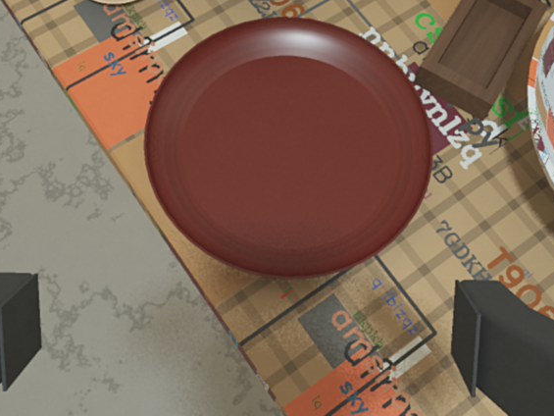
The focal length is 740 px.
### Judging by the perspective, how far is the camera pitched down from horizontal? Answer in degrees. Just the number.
69

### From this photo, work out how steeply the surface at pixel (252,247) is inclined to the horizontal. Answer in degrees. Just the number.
22

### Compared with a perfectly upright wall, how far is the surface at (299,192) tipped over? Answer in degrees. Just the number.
90

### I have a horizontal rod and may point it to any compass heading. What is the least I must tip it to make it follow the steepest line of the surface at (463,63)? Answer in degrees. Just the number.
0

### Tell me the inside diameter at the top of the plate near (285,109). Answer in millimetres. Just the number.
175

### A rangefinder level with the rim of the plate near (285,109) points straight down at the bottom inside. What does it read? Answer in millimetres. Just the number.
13

